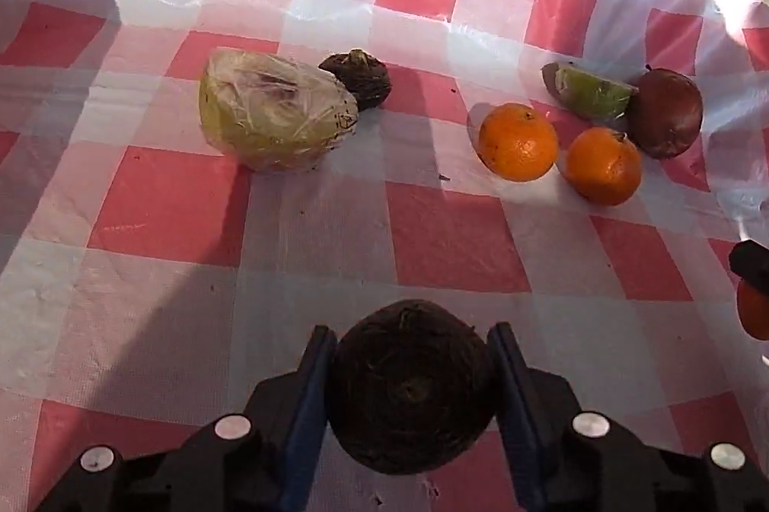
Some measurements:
- A laser rangefinder at the camera fires one pulse that strikes both the yellow-green fruit at (279, 112) and the small dark fruit at (410, 394). Does the reflection off the yellow-green fruit at (279, 112) come back earlier?
- No
- If the image were flipped vertically, which would be further left, the small orange at (520, 143) or the yellow-green fruit at (279, 112)?
- The yellow-green fruit
- When the wrist drifts left in the image from above the small dark fruit at (410, 394), is it going away from or toward the yellow-green fruit at (279, 112)?
- Toward
- Would a depth camera at this viewpoint give the small orange at (520, 143) a greater depth reading than the small dark fruit at (410, 394)?
- Yes
- Moving the small orange at (520, 143) away from the photo's centre by pulling: which side is the puller on, right or left?
- Right
